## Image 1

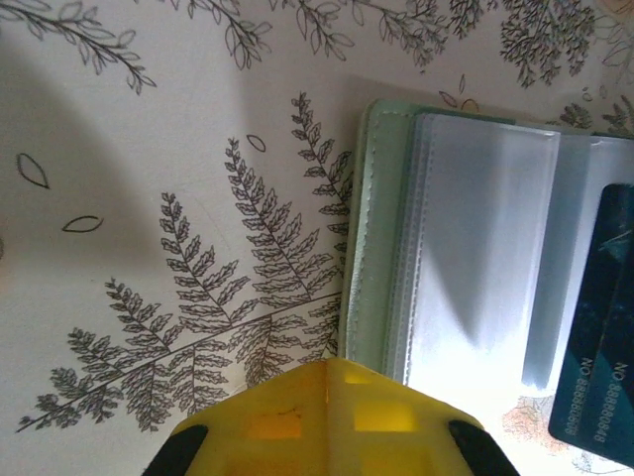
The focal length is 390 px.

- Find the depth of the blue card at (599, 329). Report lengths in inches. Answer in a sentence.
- From where the picture was taken, the blue card at (599, 329) is about 4.7 inches away.
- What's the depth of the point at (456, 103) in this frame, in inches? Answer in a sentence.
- The camera is separated from the point at (456, 103) by 4.4 inches.
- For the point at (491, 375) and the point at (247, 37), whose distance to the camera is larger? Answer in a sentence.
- Of the point at (491, 375) and the point at (247, 37), the more distant from the viewpoint is the point at (491, 375).
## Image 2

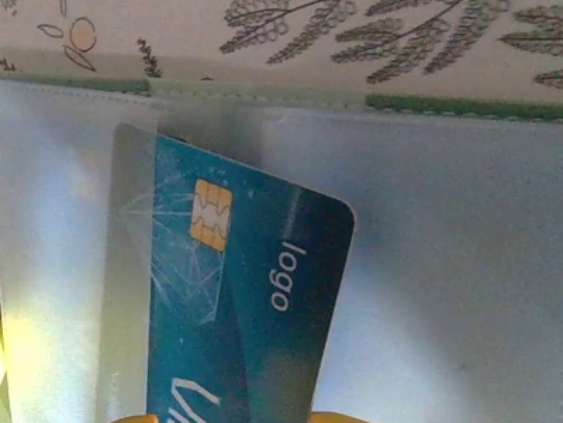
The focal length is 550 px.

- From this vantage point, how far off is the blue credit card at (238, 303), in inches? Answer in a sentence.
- The distance between the lens and the blue credit card at (238, 303) is 3.7 inches.
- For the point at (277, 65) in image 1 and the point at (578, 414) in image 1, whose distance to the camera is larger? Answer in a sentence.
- Between the point at (277, 65) in image 1 and the point at (578, 414) in image 1, the greater distance from the camera belongs to the point at (578, 414) in image 1.
